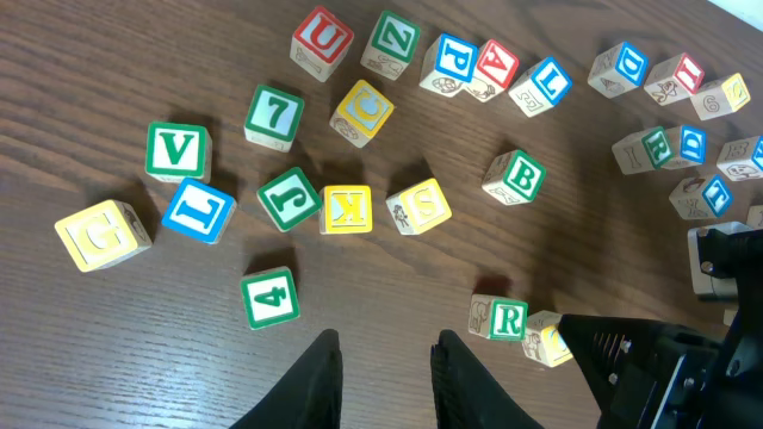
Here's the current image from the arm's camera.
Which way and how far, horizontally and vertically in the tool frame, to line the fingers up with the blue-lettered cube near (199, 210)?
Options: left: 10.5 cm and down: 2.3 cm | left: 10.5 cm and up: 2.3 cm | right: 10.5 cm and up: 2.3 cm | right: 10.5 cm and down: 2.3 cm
left: 10.5 cm and down: 2.3 cm

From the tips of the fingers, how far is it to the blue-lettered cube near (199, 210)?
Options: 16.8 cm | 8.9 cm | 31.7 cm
16.8 cm

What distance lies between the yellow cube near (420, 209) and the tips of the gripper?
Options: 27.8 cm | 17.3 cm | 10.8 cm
17.3 cm

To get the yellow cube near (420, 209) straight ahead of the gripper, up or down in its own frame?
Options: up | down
down

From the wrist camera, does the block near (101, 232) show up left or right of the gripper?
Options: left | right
left

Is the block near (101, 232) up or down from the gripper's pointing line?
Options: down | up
down

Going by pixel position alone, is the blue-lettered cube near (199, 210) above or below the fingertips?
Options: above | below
above

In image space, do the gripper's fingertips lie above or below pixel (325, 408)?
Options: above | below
above

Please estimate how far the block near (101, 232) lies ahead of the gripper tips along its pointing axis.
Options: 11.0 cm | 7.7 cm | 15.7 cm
11.0 cm

